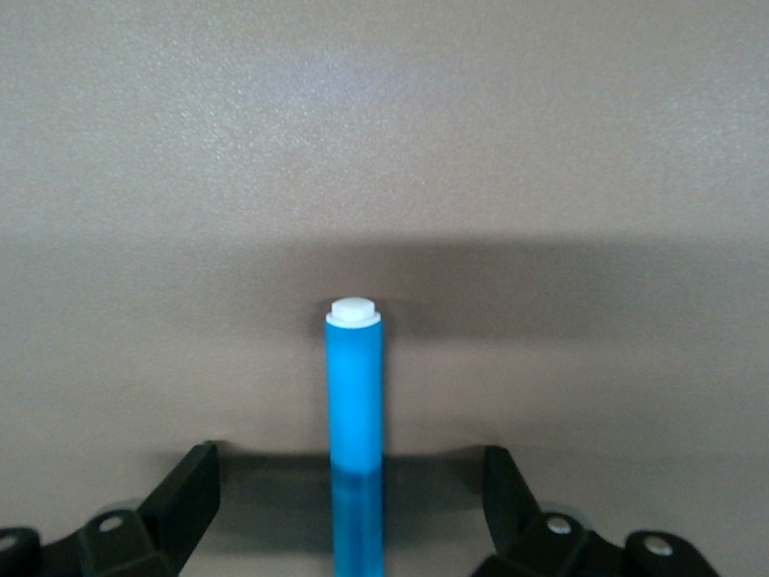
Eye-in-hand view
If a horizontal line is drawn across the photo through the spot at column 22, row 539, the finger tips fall above it.
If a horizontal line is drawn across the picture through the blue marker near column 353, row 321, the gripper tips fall below it.
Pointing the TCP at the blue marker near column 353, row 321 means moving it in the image up.
